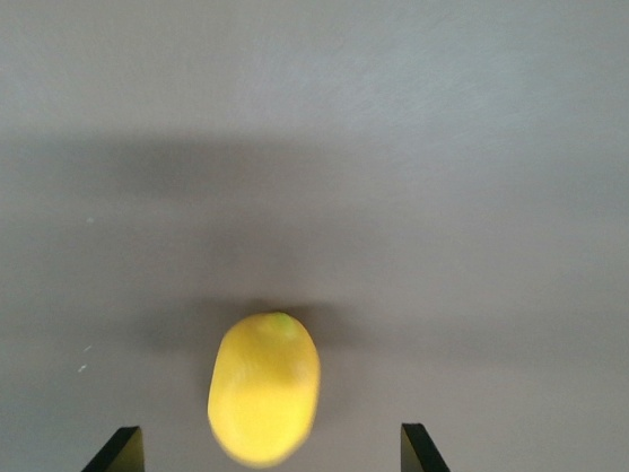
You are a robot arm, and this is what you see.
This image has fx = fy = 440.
How long is the lemon please? I need it in cm. A rough figure will do. Don't use digits. Nine centimetres.
With the gripper opened to 3 centimetres, will the lemon fit between the fingers? No.
